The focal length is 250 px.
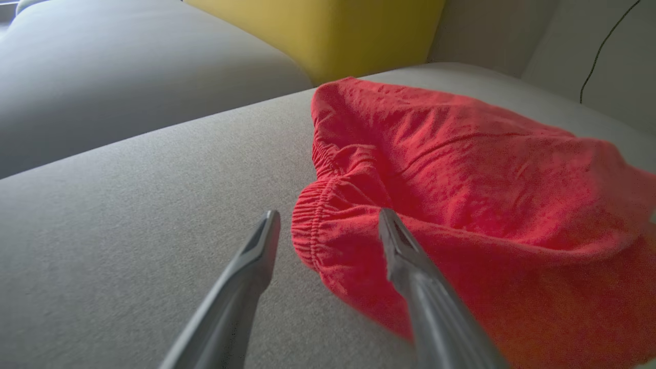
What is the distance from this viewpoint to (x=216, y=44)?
1.863ft

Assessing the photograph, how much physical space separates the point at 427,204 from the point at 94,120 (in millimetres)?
453

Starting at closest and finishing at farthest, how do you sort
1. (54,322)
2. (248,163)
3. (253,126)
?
(54,322) < (248,163) < (253,126)

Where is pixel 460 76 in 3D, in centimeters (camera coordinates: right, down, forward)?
(25.3, -18.8, 46.3)

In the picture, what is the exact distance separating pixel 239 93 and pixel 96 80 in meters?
0.235

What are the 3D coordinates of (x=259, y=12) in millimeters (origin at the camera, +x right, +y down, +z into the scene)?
(-168, -414, 621)

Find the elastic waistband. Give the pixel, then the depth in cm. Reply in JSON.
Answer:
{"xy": [312, 225], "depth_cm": 12.6}

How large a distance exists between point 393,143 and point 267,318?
0.137 meters

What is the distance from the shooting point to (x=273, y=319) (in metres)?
0.129

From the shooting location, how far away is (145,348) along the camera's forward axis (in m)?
0.116

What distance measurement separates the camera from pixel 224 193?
0.196 m

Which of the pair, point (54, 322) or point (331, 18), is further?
point (331, 18)

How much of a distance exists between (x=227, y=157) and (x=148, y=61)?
40.4 cm

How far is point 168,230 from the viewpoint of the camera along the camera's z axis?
167 millimetres

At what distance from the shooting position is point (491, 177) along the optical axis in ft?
0.474

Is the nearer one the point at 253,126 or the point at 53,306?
the point at 53,306

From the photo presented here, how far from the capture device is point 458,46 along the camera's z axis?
1.818 feet

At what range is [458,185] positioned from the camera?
14.7 centimetres
